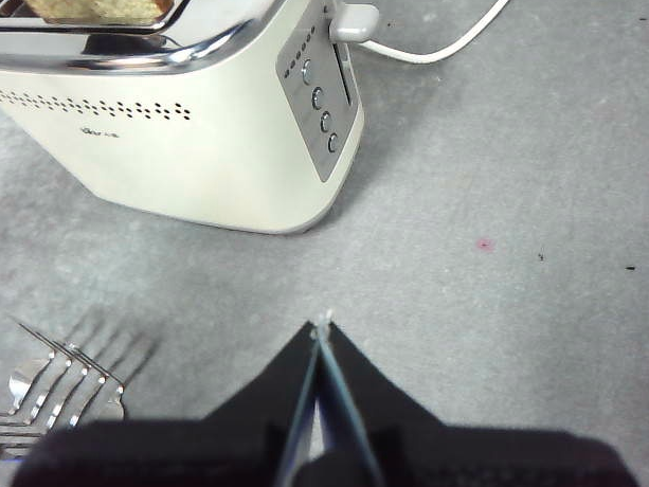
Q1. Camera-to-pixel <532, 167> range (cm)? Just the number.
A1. 36.2

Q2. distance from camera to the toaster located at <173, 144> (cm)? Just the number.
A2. 29.3

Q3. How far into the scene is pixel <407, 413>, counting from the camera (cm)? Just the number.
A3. 8.4

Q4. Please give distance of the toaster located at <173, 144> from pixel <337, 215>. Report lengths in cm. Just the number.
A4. 14.3

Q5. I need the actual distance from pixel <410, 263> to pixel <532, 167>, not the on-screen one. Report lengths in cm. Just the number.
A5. 12.0

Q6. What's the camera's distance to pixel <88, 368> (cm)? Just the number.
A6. 37.0

